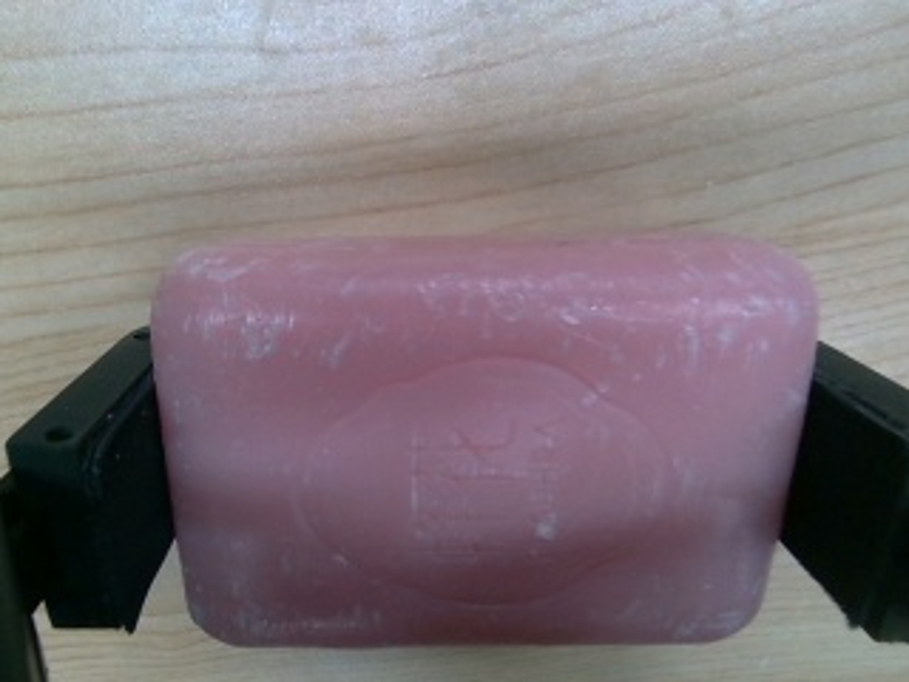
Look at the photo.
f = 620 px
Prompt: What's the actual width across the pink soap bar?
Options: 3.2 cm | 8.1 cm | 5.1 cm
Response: 5.1 cm

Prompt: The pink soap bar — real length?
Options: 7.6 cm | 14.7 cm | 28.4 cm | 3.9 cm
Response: 7.6 cm

